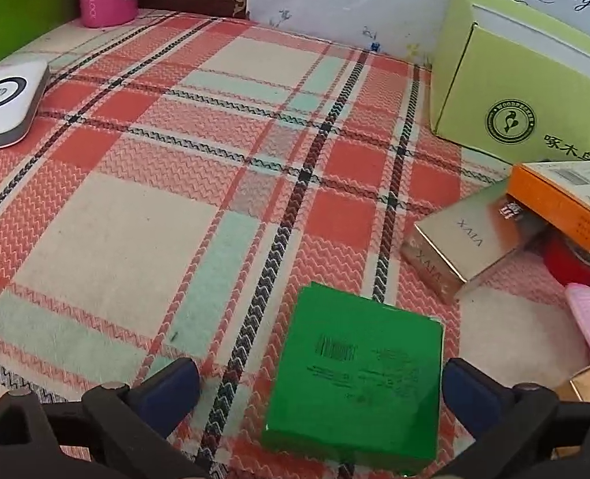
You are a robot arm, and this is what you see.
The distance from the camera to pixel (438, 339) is 15.2 cm.
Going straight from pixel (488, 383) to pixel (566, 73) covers 21.9 cm.
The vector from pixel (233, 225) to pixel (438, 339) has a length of 11.1 cm.
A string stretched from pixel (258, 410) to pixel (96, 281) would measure 9.1 cm.
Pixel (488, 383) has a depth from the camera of 10.5 cm.
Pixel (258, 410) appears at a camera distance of 15.1 cm.
